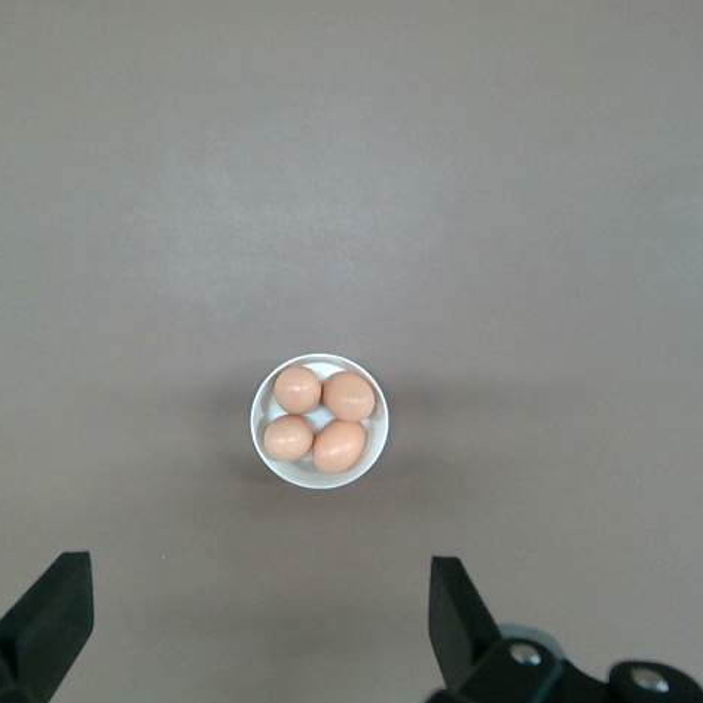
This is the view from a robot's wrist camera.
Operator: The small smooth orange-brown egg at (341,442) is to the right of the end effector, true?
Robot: Yes
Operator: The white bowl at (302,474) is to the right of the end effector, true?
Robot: Yes
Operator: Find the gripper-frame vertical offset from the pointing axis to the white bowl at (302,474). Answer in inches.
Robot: It's 3.2 in down.
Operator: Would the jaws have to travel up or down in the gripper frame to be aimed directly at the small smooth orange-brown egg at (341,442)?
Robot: Move down.
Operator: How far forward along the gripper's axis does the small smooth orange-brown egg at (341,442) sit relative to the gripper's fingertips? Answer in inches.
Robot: Around 13.0 in forward.
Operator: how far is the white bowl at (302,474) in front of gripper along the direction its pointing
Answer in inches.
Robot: Close to 13.2 in.
